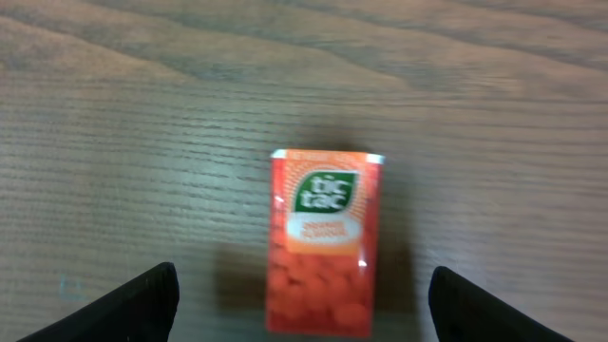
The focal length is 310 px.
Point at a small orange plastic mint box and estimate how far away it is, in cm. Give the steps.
Location: (326, 180)
Edge pixels: (269, 239), (376, 245)
Span in the image = √((376 - 269)² + (245 - 239)²) = 107 px
Physical span ≈ 3.6 cm
Distance from the camera = focal length × physical span / span in the image = 310 × 3.6 / 107 = 10.4 cm
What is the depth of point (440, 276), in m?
0.088
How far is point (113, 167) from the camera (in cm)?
12.2
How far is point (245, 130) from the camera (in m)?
0.121
